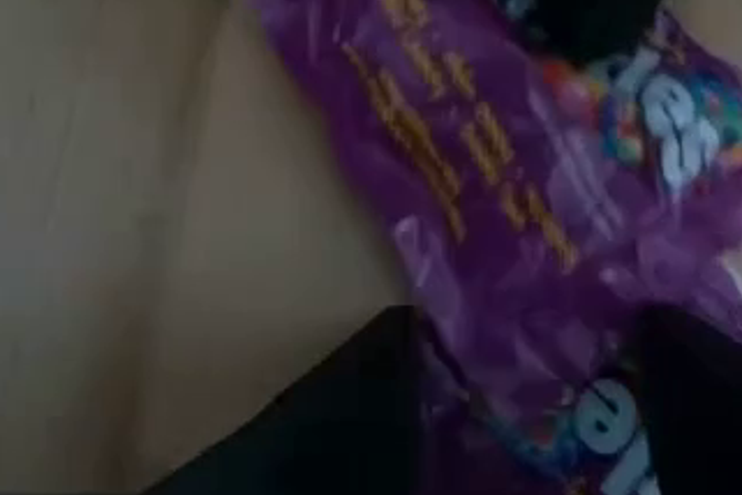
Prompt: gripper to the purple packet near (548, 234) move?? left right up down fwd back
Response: Right by 0.2 inches, up by 0.6 inches, forward by 0.0 inches

